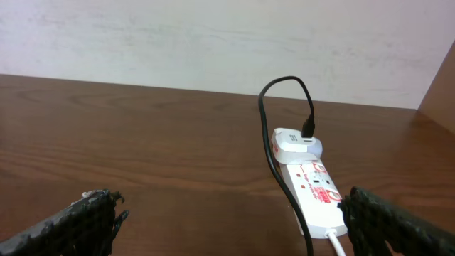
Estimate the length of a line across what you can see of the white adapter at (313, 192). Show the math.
Physical size ≈ 15.3 cm
Edges: (290, 129), (328, 233)
Size in the image = √((328 − 290)² + (233 − 129)²) = 111 px
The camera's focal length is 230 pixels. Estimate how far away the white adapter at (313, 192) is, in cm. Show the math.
Depth = focal length × physical size ÷ size in the image = 230 × 15.3 ÷ 111 = 31.7 cm
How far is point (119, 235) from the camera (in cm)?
25.5
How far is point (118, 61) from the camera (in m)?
0.581
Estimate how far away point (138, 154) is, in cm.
37.6
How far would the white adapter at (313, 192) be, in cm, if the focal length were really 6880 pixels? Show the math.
Depth = focal length × physical size ÷ size in the image = 6880 × 15.3 ÷ 111 = 948.3 cm
